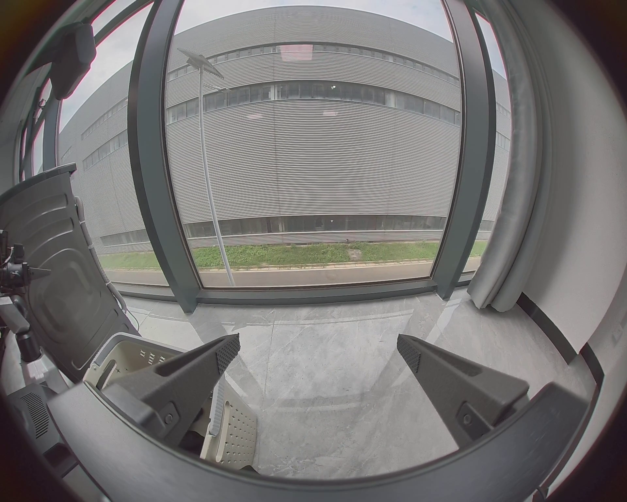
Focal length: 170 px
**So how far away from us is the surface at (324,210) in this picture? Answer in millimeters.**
745 millimeters

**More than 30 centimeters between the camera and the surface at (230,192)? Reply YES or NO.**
YES

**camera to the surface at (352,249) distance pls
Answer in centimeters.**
84.7 centimeters

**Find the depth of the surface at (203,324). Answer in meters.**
0.726 meters

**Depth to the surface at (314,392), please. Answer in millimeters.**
483 millimeters

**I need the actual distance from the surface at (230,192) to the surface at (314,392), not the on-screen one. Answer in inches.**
33.4 inches

